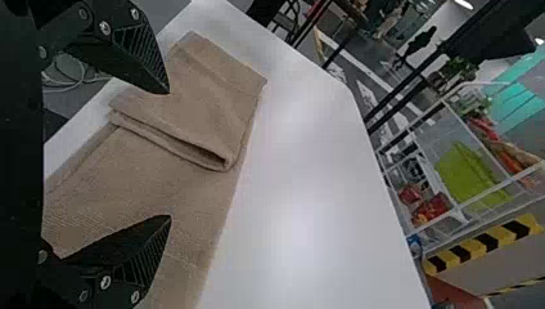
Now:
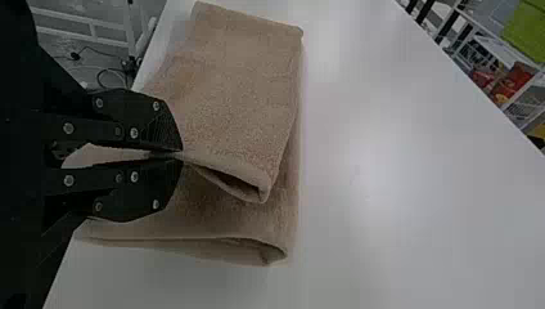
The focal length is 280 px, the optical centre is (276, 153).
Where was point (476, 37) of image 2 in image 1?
[417, 157]
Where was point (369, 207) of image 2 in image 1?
out of view
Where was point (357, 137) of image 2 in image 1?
[274, 250]
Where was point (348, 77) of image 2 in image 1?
[290, 180]
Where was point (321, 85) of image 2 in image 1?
[262, 182]
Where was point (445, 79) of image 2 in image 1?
[374, 205]
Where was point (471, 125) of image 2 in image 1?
[380, 261]
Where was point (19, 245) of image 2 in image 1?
on the gripper
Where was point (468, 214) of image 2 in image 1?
out of view
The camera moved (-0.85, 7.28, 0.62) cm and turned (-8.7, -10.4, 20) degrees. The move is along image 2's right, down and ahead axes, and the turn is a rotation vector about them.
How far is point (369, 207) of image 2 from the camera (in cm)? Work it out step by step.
Match in image 1: out of view, so can't triangulate
Estimated depth ~ 28.2 cm
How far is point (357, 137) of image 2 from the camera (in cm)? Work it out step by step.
Match in image 1: (274, 250)
Lens distortion: small
With the camera's turn undone = (274, 250) rotated by (8.7, 10.4, -20) degrees = (349, 193)
Disparity in y = 193 - 137 = 56 px
Pixels from centre = 193 - 153 = 40 px
Depth = (focal length * move down - pixels from centre * move ahead) / disparity = (280 * 7.28 - 40 * 0.62) / 56 = (2038.4 - 24.8) / 56 = 2013.6 / 56 = 36.0 cm
